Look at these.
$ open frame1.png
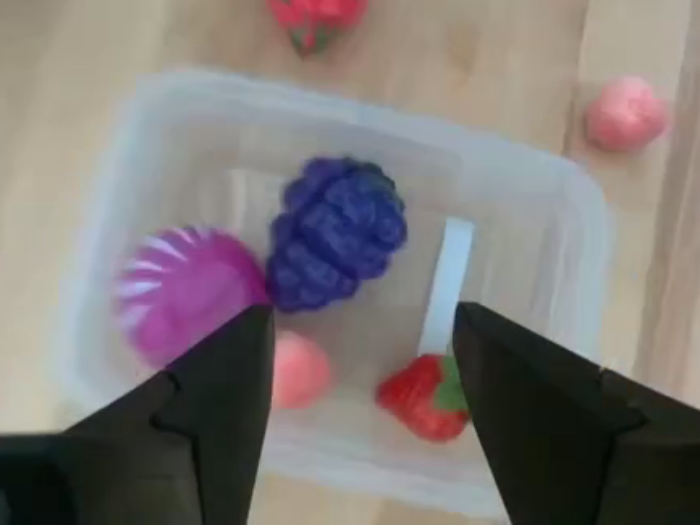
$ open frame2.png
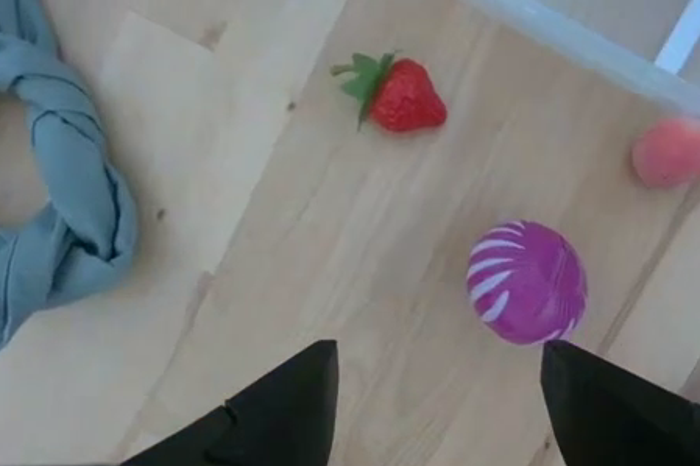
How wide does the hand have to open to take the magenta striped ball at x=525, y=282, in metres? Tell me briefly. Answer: It measures about 0.049 m.
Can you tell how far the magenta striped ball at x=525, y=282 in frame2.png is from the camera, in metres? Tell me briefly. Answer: Depth: 0.203 m.
